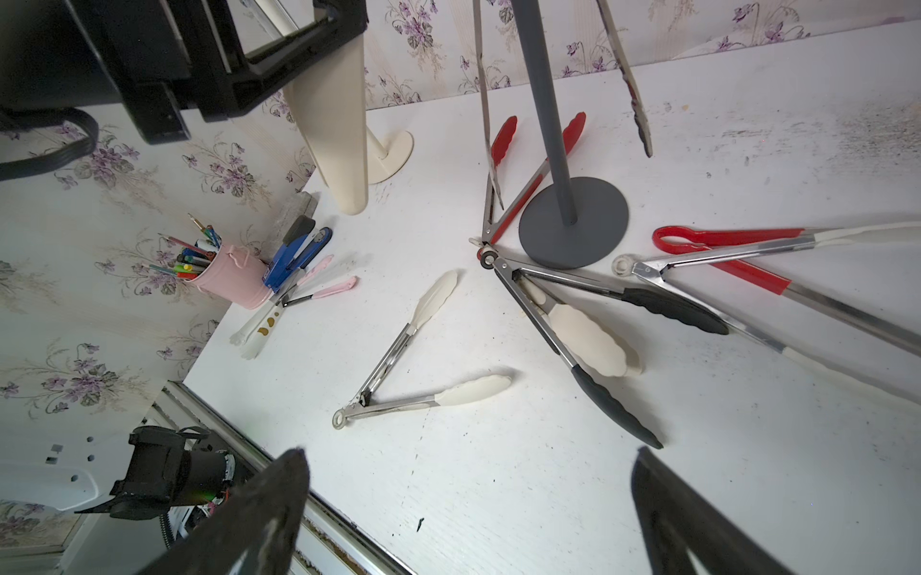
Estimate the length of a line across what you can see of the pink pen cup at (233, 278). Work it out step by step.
Actual size ≈ 9.6 cm
Edge pixels: (225, 298), (246, 248)
Size in pixels = √((246 − 225)² + (298 − 248)²) = 54 px
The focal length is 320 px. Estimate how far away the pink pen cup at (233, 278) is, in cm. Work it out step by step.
Distance = focal length × actual size / size in pixels = 320 × 9.6 / 54 = 56.9 cm
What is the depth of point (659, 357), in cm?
32.2
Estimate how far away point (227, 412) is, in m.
0.547
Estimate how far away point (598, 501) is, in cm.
29.2
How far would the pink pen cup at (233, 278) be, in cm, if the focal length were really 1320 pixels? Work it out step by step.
Distance = focal length × actual size / size in pixels = 1320 × 9.6 / 54 = 234.7 cm
